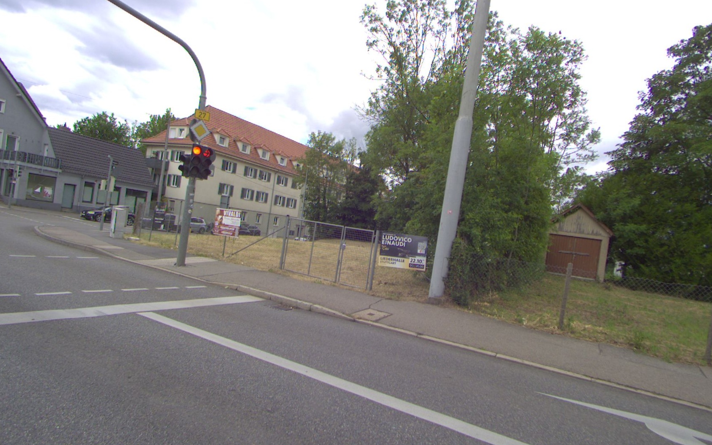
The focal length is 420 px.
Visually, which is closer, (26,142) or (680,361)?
(680,361)

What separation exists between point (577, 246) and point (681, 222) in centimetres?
443

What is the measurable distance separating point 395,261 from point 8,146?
137 feet

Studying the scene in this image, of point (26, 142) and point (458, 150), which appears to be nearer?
point (458, 150)

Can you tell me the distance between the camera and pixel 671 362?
7.01 m

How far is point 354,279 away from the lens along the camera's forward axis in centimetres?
1264

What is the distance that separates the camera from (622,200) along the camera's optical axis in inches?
827

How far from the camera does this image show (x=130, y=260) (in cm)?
1149

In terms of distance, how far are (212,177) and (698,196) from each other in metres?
21.9

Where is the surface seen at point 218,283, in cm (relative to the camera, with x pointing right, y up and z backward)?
(-318, -136, -958)

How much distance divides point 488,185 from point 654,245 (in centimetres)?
1320

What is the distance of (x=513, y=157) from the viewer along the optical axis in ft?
41.4

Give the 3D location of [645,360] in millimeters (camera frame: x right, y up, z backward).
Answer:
(4773, -2194, -6892)

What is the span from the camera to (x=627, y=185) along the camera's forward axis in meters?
21.6

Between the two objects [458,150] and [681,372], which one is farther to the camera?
[458,150]

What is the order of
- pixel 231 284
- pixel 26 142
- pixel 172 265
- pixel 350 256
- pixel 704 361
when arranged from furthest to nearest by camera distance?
pixel 26 142 → pixel 350 256 → pixel 172 265 → pixel 231 284 → pixel 704 361

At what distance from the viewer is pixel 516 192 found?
11.5 m

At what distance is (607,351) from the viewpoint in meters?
7.16

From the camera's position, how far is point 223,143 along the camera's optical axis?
52695mm

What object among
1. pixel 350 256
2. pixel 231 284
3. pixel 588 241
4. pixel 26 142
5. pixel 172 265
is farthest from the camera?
pixel 26 142

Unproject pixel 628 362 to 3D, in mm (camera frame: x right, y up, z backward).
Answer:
(4339, -2146, -6658)

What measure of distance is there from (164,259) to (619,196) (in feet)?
67.9

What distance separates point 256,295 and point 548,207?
9526 millimetres
